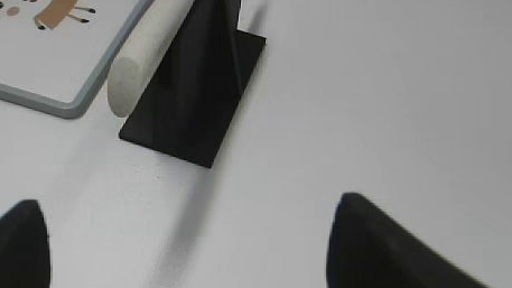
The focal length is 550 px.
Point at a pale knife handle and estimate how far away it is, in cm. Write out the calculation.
Position in the image: (135, 65)
Edge pixels: (138, 24), (170, 42)
Size in the image = √((170 − 138)² + (42 − 24)²) = 37 px
Real size ≈ 2.0 cm
Depth = focal length × real size ÷ size in the image = 550 × 2.0 ÷ 37 = 29.7 cm
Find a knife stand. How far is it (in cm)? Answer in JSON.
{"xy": [182, 115], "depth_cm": 40.8}
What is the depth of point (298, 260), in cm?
37.4
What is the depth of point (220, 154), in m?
0.427
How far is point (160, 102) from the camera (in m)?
0.379
